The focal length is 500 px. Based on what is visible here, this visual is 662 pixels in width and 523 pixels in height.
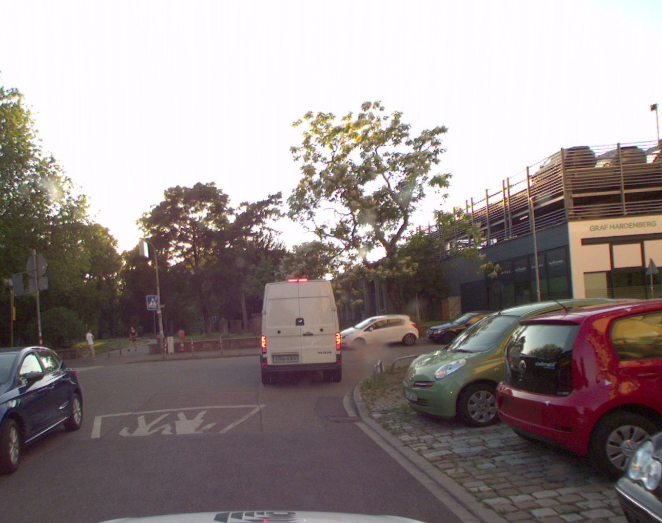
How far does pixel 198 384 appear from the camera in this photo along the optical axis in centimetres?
1295

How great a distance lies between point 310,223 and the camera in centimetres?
2861

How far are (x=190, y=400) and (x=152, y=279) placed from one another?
35.3 metres

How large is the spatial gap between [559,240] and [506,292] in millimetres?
10848

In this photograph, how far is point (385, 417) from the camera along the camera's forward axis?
791 cm

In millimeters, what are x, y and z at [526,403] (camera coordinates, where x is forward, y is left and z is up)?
(5133, -1866, -1398)

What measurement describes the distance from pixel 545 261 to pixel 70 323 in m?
28.8

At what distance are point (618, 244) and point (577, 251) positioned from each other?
7.28 feet

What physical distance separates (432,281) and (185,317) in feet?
156

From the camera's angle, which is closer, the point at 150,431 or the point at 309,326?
the point at 150,431

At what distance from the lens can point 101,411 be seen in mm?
9281

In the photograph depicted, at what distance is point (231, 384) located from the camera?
12550 millimetres

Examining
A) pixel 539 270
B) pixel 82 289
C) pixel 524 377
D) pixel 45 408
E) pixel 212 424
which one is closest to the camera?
pixel 524 377

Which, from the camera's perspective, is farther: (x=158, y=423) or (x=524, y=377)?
(x=158, y=423)

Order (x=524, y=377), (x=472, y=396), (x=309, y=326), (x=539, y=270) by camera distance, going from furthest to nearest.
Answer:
(x=539, y=270), (x=309, y=326), (x=472, y=396), (x=524, y=377)

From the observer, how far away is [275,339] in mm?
11683

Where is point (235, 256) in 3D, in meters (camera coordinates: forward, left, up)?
(45.57, 9.09, 0.40)

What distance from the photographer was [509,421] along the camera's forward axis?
542cm

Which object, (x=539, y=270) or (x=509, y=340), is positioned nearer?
(x=509, y=340)

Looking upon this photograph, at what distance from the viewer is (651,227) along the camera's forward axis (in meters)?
30.3

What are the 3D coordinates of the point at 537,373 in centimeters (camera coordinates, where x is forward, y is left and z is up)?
(505, -191, -108)

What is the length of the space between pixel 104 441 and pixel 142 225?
40.5 metres

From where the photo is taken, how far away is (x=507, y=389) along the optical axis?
5.55 m
